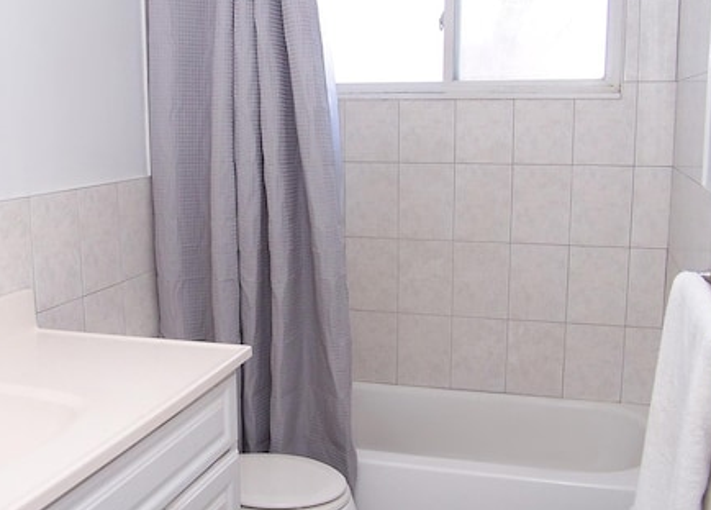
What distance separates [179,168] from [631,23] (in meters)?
1.46

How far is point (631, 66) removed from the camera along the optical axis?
9.02ft

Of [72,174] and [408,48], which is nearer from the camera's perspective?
[72,174]

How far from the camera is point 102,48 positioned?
2231 mm

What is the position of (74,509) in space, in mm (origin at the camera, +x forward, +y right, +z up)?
(1233, -403, -364)

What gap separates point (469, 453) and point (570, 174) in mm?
1019

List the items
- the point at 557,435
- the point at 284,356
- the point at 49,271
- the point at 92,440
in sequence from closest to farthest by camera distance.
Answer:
the point at 92,440, the point at 49,271, the point at 284,356, the point at 557,435

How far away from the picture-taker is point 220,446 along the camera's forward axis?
173 cm

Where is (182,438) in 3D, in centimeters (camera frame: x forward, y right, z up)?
(156, -31, -33)

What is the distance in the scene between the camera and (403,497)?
2.52m

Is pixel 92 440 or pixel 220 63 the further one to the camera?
pixel 220 63

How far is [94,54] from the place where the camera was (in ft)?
7.19

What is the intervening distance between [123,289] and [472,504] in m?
1.14

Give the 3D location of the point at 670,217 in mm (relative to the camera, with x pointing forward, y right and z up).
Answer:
(2763, 993, 119)

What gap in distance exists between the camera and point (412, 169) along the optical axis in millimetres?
2969

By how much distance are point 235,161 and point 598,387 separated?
1.47 metres

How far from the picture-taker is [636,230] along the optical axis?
2.83 meters

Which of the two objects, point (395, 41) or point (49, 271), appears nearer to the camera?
point (49, 271)

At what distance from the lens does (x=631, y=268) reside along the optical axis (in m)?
2.86

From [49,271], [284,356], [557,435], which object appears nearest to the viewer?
[49,271]

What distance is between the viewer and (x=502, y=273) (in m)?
2.96

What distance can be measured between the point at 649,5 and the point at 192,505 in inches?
80.5

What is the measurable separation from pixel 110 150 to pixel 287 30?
563 mm
